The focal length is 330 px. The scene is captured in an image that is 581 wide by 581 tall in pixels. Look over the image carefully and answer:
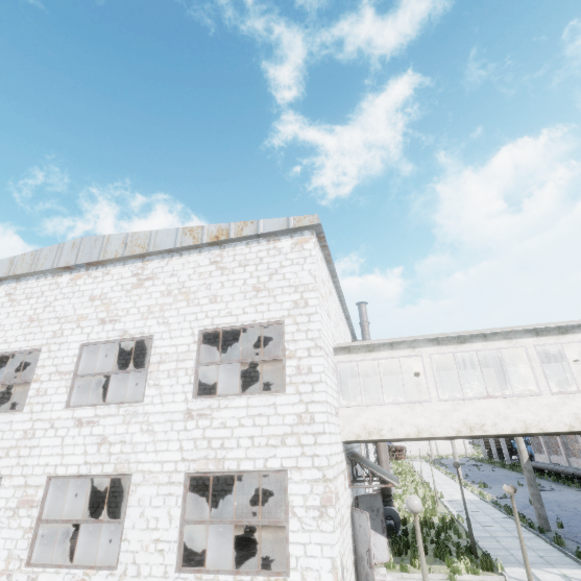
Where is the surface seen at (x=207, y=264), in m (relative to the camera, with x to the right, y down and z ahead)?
(-2.94, -0.94, 11.87)

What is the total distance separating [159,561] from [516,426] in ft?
34.1

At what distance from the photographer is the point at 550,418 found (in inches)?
384

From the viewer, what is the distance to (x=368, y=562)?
982 centimetres

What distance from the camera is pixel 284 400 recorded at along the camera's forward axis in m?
9.38

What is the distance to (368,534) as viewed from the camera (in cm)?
992

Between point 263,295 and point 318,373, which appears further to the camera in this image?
point 263,295

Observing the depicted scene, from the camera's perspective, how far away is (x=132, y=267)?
1270 cm

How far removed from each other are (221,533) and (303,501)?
11.5m

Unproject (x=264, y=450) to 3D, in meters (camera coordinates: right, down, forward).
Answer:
(-0.68, 4.19, 9.02)

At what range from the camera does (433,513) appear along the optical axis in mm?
21173

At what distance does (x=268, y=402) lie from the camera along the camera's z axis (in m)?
9.46

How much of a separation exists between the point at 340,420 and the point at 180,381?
5.30 meters

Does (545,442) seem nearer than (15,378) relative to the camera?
No

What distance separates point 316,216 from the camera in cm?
1110

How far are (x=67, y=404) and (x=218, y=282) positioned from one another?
6198 millimetres

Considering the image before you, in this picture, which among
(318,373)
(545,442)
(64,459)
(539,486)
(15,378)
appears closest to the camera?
(318,373)

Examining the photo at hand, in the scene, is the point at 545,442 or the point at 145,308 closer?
the point at 145,308

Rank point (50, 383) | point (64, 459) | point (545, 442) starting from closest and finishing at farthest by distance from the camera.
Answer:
point (64, 459), point (50, 383), point (545, 442)

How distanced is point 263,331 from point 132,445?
36.4 feet

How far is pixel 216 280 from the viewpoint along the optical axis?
1151cm

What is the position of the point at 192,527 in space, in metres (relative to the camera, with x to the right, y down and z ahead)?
(-4.90, 11.83, 17.41)

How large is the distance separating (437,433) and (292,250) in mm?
7313
